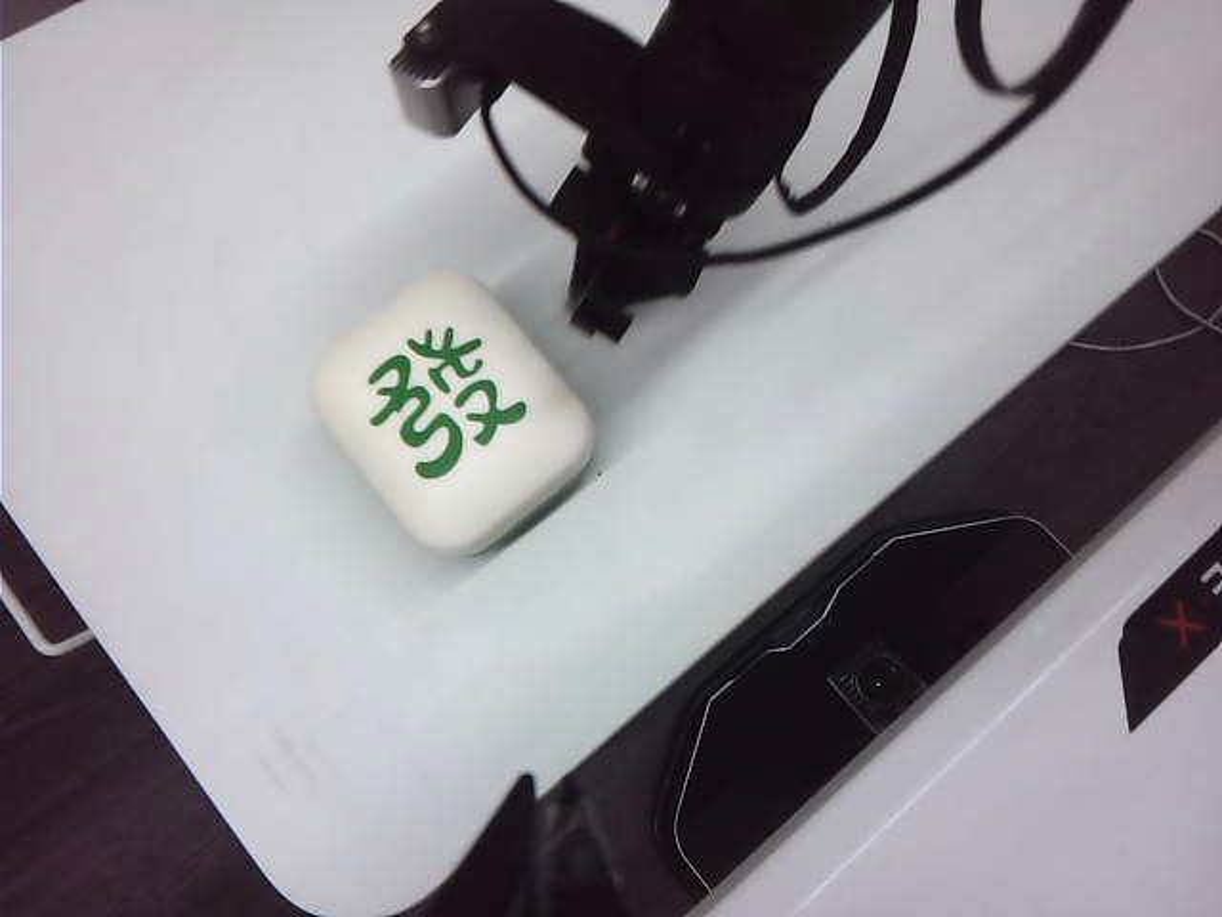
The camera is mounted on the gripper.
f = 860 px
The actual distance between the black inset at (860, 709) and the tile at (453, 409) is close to 698 millimetres.
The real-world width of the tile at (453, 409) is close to 88 millimetres.
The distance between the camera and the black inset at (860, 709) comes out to 910 millimetres.
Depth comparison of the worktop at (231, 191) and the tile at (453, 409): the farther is the worktop.
